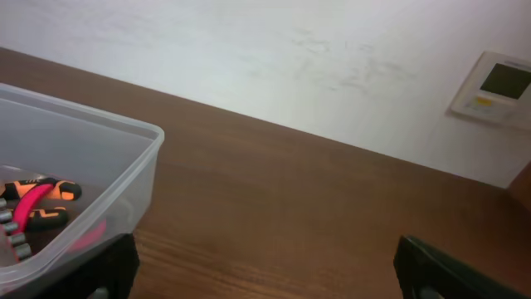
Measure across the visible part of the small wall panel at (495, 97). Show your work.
True size ≈ 13.4 cm
Endpoints: (489, 122), (506, 55)
Apparent size = √((506 - 489)² + (122 - 55)²) = 69 px
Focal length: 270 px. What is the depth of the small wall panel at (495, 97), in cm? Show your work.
Distance from the camera = focal length · true size / apparent size = 270 · 13.4 / 69 = 52.4 cm
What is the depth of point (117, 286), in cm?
8.4
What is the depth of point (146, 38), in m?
0.58
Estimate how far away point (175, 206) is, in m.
0.33
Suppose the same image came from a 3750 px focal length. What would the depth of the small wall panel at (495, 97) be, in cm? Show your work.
Distance from the camera = focal length · true size / apparent size = 3750 · 13.4 / 69 = 728.3 cm
